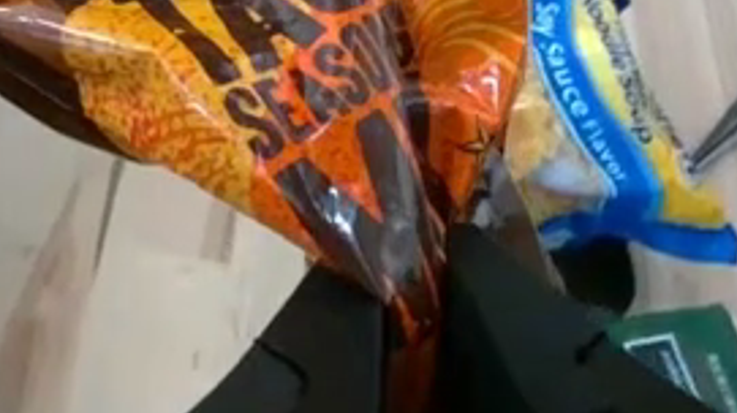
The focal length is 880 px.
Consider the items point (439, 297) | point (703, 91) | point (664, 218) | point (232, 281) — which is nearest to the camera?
point (439, 297)

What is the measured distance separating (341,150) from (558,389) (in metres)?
0.035

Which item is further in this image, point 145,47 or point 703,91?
point 703,91

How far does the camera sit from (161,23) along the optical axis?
0.092 m

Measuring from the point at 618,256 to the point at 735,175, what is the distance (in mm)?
97

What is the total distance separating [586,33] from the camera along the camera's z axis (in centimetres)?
34.0

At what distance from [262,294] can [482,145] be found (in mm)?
217

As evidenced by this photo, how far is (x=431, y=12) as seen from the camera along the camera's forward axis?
0.101 meters

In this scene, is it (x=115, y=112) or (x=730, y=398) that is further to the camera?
(x=730, y=398)

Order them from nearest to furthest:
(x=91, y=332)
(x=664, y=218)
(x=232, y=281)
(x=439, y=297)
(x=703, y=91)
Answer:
(x=439, y=297) < (x=91, y=332) < (x=232, y=281) < (x=664, y=218) < (x=703, y=91)

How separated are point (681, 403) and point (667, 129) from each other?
0.291m

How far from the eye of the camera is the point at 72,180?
303 millimetres

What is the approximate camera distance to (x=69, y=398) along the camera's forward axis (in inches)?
10.70

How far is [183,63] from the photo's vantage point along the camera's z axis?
91 millimetres

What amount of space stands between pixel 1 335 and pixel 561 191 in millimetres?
191

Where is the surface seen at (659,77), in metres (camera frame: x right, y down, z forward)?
(0.137, -0.062, 0.422)

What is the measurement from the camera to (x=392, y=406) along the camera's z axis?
89mm

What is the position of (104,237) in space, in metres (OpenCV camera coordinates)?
(-0.090, 0.010, 0.298)

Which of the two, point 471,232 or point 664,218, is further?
point 664,218

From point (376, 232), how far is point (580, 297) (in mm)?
257

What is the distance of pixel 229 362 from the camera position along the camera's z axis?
29.3 cm

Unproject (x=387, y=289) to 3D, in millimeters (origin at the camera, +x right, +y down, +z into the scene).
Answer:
(2, 8, 87)

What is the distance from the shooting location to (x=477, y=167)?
0.101 metres
